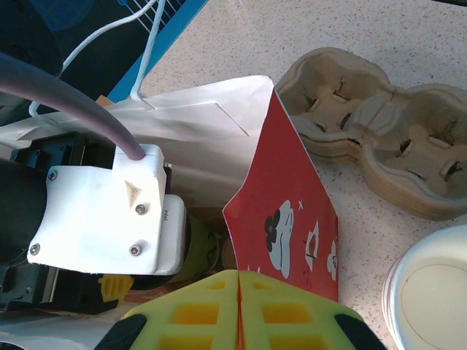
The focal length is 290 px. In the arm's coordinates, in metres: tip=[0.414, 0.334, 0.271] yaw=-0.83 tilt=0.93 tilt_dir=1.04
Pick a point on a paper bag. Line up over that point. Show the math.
Paper bag: at (216, 127)
Spot straight below the gripper: (327, 296)
Gap right in the image: about -0.018 m
Gap up in the image: about 0.075 m
Image right, in the arm's axes = (cos(yaw), sin(yaw)) = (cos(-0.83), sin(-0.83)) = (0.675, -0.738)
Image up, in the arm's axes = (-sin(yaw), cos(yaw)) = (0.738, 0.675)
Move = gap right * image right + gap up * image up = -0.018 * (0.675, -0.738) + 0.075 * (0.738, 0.675) = (0.043, 0.064) m
New position = tip + move = (0.414, 0.334) + (0.043, 0.064) = (0.457, 0.398) m
Distance to move = sqrt(0.043^2 + 0.064^2) = 0.077 m
Lined up before the move (within 0.02 m)? 0.077 >= 0.02, so no
